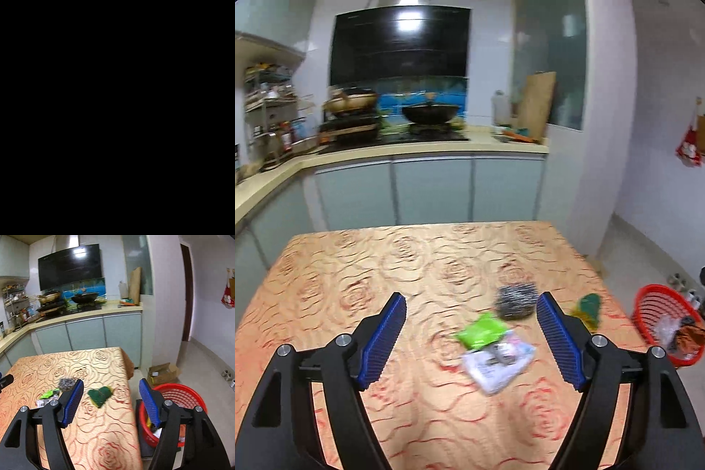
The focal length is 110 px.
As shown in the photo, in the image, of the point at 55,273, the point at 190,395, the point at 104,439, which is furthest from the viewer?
the point at 55,273

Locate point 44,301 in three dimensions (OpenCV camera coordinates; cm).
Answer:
(-79.4, -56.8, 93.6)

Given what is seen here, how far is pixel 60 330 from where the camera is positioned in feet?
3.173

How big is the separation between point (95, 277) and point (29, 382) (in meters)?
1.338

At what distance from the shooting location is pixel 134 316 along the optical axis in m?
1.040

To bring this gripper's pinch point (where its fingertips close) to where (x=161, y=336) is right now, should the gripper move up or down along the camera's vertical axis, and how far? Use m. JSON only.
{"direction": "up", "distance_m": 0.177}

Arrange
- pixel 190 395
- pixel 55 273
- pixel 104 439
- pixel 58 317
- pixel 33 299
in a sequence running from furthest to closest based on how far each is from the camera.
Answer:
pixel 33 299 > pixel 55 273 > pixel 58 317 > pixel 190 395 > pixel 104 439

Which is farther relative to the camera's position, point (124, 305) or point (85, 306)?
point (85, 306)

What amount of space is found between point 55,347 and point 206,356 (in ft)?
7.412

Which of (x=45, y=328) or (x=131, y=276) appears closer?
(x=45, y=328)

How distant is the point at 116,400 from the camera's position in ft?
0.934

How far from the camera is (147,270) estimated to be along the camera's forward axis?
72.0 centimetres

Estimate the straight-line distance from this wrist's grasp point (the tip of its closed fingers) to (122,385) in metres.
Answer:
0.214

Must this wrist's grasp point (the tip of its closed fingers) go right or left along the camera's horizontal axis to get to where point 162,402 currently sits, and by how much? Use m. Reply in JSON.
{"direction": "right", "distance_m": 0.043}

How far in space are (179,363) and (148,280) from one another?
119.0cm

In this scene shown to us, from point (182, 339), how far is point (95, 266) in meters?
2.040

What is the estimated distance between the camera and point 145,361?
1.167 meters

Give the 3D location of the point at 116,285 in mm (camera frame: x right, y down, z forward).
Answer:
(5, -912, 1330)

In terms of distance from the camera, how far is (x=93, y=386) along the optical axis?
334mm

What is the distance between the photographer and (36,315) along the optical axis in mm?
1112

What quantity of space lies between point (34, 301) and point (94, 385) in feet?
5.319

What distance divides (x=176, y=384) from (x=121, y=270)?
1.521 m

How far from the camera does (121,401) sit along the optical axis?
0.280 metres

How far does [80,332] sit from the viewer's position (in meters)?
1.020

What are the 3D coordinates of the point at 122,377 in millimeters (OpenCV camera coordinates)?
(18, 82, 362)

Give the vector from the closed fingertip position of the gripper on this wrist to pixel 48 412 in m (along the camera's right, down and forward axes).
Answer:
(-0.042, 0.004, -0.070)
